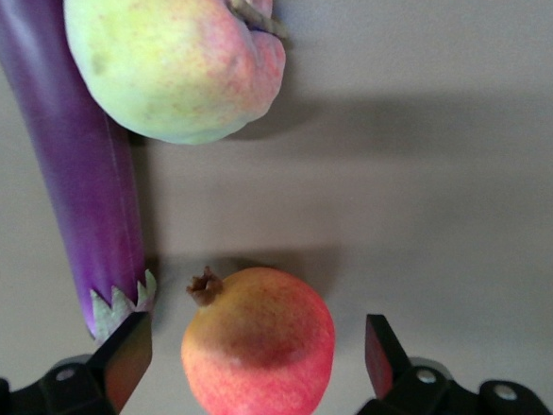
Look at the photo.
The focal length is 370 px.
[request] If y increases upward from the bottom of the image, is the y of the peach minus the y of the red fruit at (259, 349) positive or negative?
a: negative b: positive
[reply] b
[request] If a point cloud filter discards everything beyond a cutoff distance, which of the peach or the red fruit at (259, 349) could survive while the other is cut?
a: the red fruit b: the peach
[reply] b
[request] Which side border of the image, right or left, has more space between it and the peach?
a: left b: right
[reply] b
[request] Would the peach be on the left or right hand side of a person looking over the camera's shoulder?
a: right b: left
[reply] b
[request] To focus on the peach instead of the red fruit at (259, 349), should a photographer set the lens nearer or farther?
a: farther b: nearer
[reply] b
